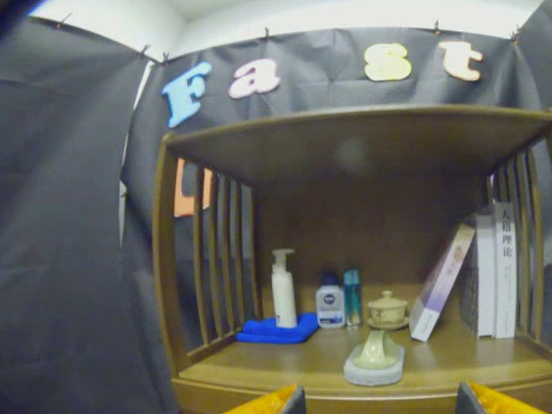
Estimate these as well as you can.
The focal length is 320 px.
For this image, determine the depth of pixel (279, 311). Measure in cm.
61.2 centimeters
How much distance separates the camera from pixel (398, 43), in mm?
1211 millimeters
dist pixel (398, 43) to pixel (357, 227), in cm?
114.6 centimeters
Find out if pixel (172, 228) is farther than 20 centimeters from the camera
yes
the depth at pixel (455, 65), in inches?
42.6 inches
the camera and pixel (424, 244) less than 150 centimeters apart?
yes
